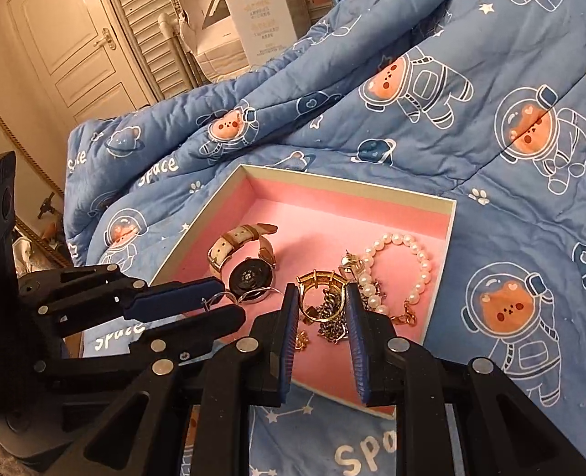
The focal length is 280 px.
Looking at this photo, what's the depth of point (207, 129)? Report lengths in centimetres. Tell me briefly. 33.4 centimeters from the camera.
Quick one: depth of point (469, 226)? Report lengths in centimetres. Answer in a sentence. It's 20.3 centimeters away.
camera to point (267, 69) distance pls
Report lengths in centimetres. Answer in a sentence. It's roughly 32.8 centimeters from the lens.
